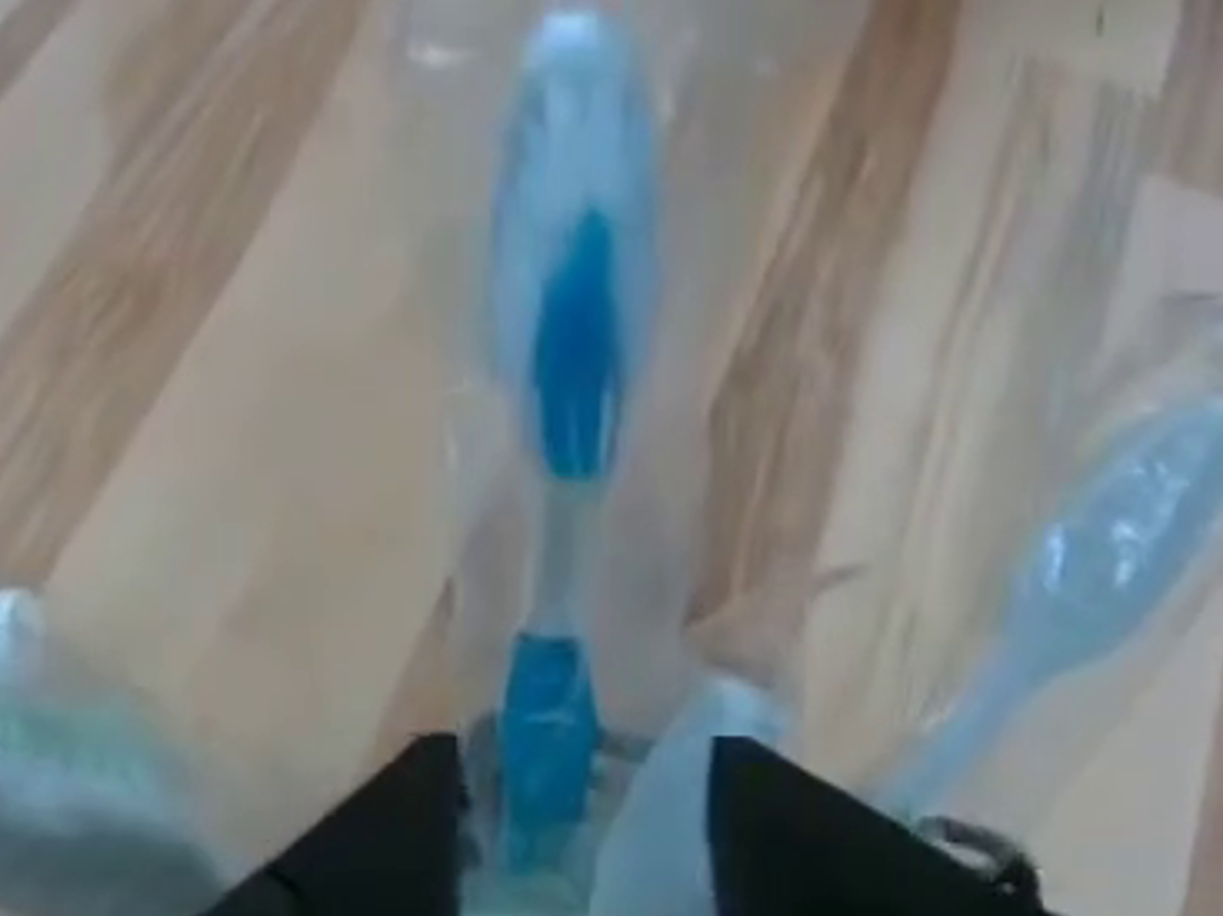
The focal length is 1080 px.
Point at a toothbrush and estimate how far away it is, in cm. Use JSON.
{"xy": [1124, 541], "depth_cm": 26.1}
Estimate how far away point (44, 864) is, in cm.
23.1
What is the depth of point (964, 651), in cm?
25.1
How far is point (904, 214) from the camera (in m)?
0.297
